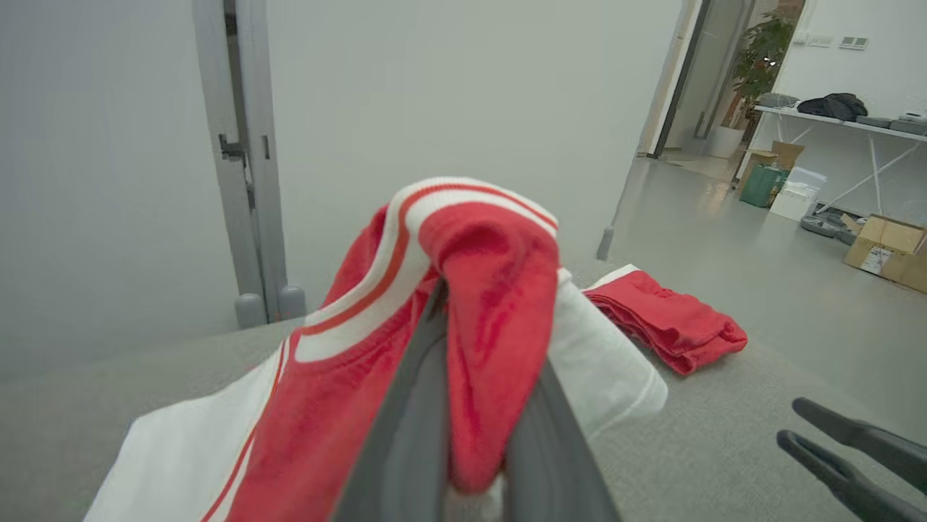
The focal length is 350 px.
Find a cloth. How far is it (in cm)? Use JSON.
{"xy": [690, 334], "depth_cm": 35.5}
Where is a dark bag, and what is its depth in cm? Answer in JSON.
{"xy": [838, 106], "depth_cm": 243.1}
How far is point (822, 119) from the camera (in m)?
2.481
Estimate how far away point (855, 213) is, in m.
2.483
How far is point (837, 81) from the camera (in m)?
2.542
